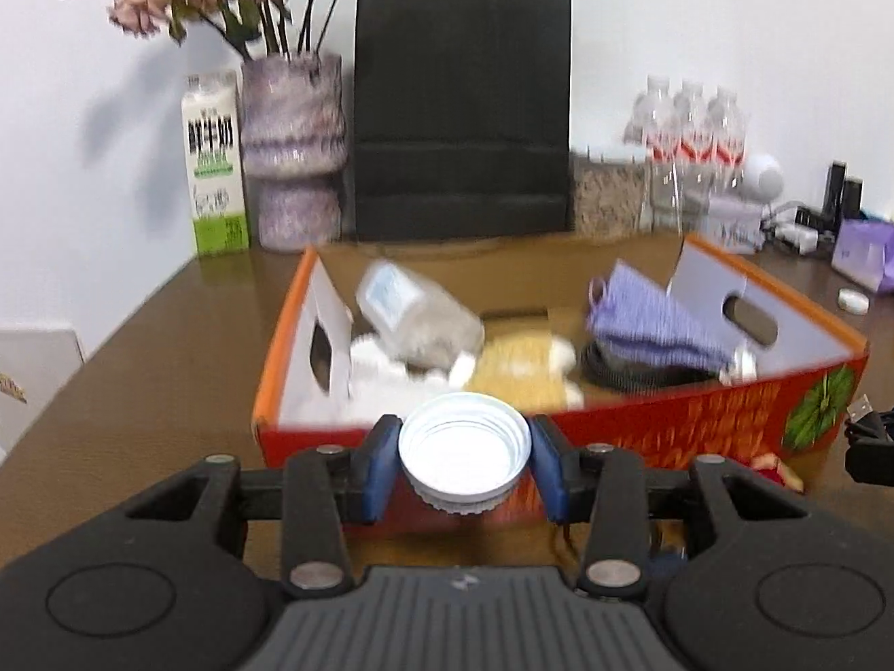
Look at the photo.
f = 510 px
Query: Measure the white jar lid located at (464, 452) to the red cardboard box located at (640, 425), straight line. No need to be exact. Don't use digits.
Result: Eleven centimetres.
Query: the white jar lid located at (464, 452) broader than 8 centimetres
Reply YES or NO.
Result: NO.
